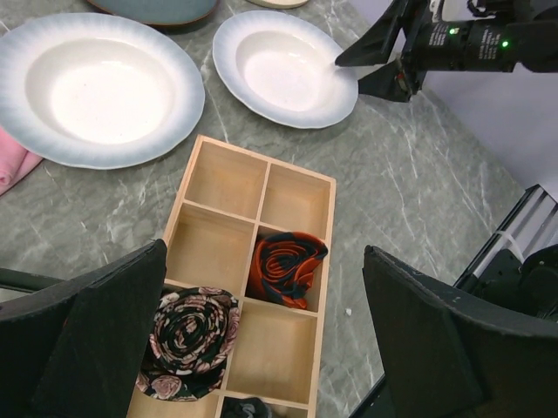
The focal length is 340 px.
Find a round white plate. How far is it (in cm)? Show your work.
Location: (274, 58)
Endpoints: (215, 34), (354, 103)
Apparent size = √((354 − 215)² + (103 − 34)²) = 155 px
True size ≈ 20.6 cm
Distance from the camera = focal length × true size ÷ apparent size = 340 × 20.6 ÷ 155 = 45.2 cm
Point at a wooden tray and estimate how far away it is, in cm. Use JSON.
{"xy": [239, 193], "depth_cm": 39.7}
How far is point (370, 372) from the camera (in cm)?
36.4
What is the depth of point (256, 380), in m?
0.319
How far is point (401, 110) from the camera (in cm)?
56.5
